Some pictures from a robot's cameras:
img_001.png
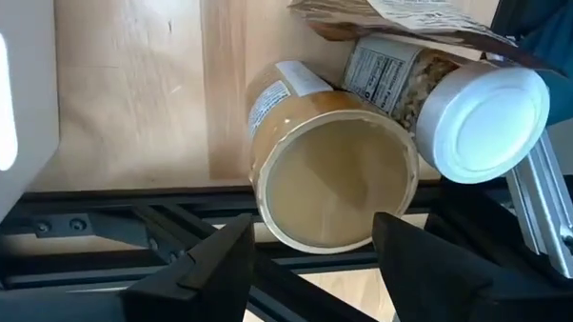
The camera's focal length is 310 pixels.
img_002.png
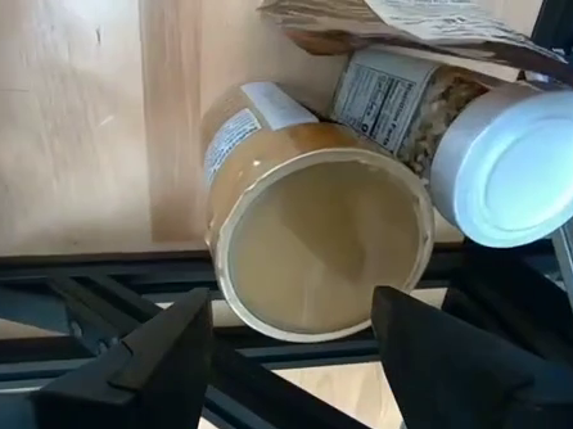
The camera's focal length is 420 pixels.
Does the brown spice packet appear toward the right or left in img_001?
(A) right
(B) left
A
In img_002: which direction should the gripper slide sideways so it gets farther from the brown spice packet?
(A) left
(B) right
A
